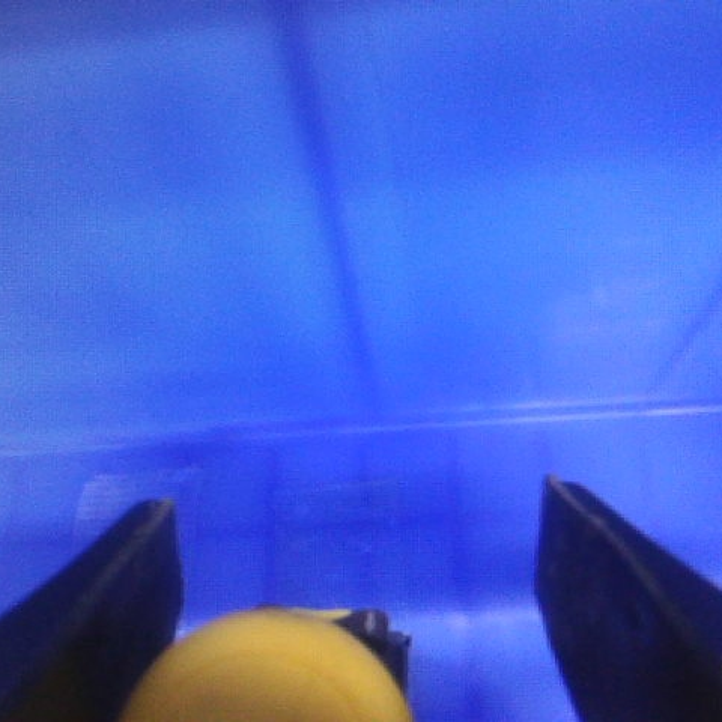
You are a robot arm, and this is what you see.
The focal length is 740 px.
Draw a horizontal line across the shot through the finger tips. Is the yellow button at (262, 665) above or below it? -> In the shot, the yellow button at (262, 665) is below the finger tips.
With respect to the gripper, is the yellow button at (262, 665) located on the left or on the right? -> The lateral correction needed for the yellow button at (262, 665) is to the left.
